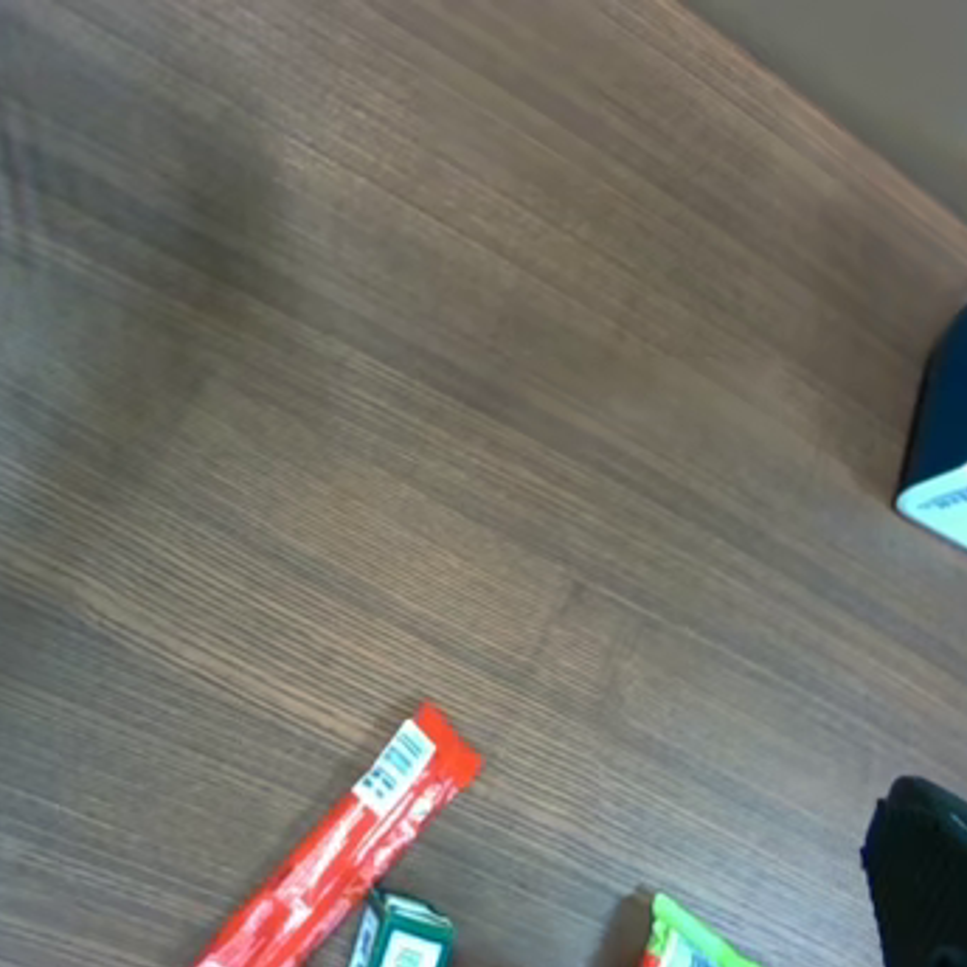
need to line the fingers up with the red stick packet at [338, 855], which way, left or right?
left

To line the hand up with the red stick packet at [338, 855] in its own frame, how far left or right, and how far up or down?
0.028 metres left; 0.176 metres down

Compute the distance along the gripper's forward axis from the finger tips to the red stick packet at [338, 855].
0.161 metres

